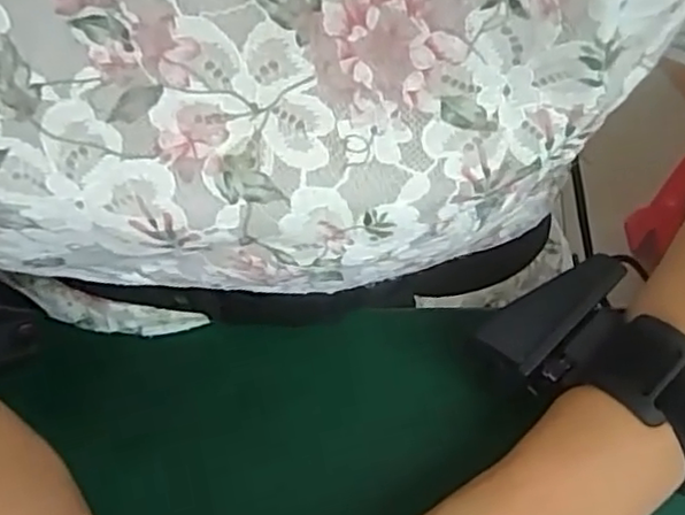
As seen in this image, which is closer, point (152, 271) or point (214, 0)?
point (214, 0)

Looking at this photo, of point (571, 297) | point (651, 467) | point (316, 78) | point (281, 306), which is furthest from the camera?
point (281, 306)

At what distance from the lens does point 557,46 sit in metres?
0.16

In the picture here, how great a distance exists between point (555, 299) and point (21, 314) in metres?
0.21

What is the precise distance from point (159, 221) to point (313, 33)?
0.06 metres

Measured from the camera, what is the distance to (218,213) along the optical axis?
18.9 centimetres

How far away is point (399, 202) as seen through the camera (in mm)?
183

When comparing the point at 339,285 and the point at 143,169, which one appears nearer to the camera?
the point at 143,169

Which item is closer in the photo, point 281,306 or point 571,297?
point 571,297

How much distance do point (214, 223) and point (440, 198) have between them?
0.187 ft

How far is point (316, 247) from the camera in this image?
0.20 meters

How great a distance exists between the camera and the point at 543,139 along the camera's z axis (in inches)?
6.88

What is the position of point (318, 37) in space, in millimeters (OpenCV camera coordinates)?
(-4, -50, 177)

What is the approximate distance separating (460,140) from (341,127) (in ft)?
0.10

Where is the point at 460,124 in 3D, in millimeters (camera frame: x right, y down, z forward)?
(29, -32, 177)

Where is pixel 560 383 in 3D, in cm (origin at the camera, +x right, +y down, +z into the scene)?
(8.4, 4.8, 26.2)

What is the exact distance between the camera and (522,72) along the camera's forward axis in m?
0.17

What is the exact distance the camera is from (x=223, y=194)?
0.19 meters

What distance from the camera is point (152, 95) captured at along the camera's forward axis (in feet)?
0.62

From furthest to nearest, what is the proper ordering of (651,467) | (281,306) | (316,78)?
(281,306) → (651,467) → (316,78)

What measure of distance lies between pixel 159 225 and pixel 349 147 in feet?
0.17

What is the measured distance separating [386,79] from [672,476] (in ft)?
0.54

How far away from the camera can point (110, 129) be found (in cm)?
18.9
